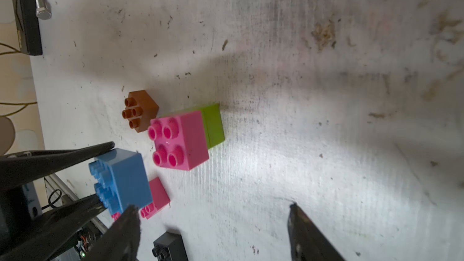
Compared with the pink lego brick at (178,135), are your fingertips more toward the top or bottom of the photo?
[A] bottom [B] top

A

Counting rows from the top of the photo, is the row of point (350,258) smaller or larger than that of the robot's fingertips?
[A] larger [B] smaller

A

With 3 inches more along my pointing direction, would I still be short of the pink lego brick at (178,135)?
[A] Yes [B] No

B

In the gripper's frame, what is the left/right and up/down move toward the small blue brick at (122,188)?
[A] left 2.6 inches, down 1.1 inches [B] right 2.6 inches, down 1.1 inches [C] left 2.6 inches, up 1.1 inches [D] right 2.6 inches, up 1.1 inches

A

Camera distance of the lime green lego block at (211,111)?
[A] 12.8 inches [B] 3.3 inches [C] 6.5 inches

C

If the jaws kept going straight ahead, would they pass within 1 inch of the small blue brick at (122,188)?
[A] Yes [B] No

B

